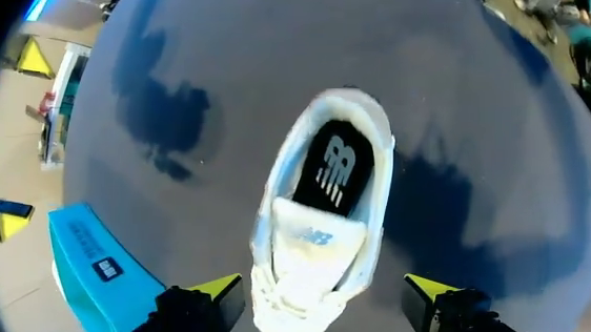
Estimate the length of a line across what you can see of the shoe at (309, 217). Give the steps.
Physical span ≈ 9.3 cm
Opposite edges: (260, 206), (381, 235)
Span in the image = √((381 − 260)² + (235 − 206)²) = 124 px
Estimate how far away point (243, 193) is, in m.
0.257
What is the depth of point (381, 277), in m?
0.251
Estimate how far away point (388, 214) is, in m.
0.241
